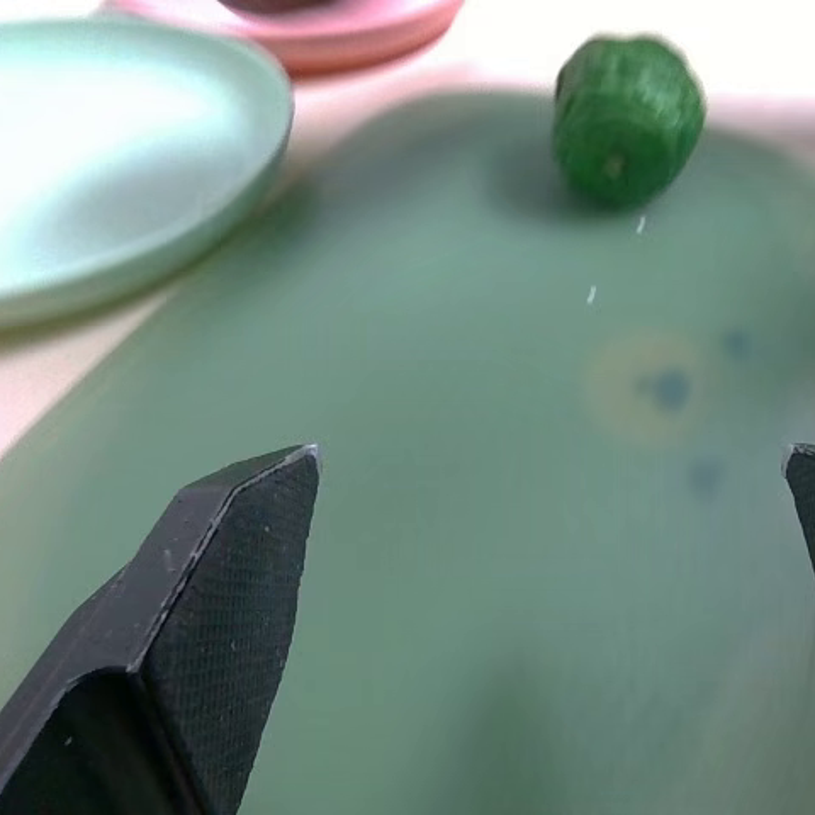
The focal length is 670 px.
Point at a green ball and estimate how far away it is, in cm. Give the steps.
Position in the image: (627, 119)
Edges: (629, 36), (629, 209)
Size in pixels = 209 - 36 = 173 px
Actual size ≈ 5.7 cm
Depth = focal length · actual size / size in pixels = 670 · 5.7 / 173 = 22.1 cm
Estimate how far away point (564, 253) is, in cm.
23.3
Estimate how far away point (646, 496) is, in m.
0.17
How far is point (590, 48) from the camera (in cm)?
22.7
